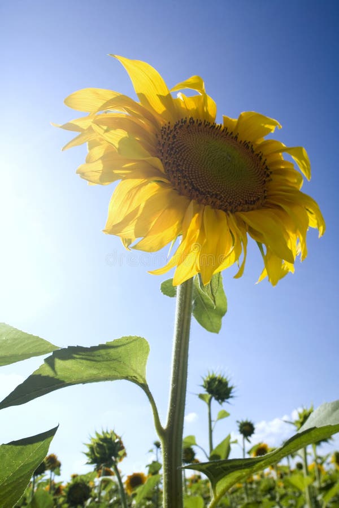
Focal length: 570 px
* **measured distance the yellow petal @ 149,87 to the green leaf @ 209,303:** 7.3 inches
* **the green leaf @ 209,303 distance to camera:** 18.7 inches
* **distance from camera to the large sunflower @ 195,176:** 18.2 inches
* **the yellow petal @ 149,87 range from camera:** 18.6 inches
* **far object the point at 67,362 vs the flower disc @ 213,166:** The flower disc @ 213,166
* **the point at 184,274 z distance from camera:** 16.3 inches
